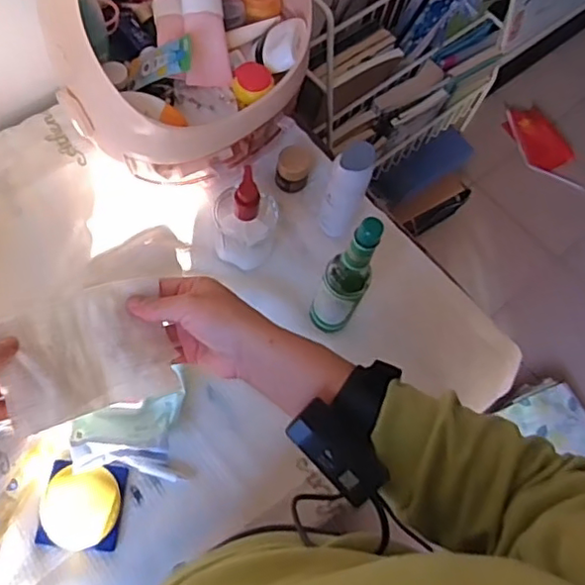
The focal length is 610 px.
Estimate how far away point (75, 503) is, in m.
0.616
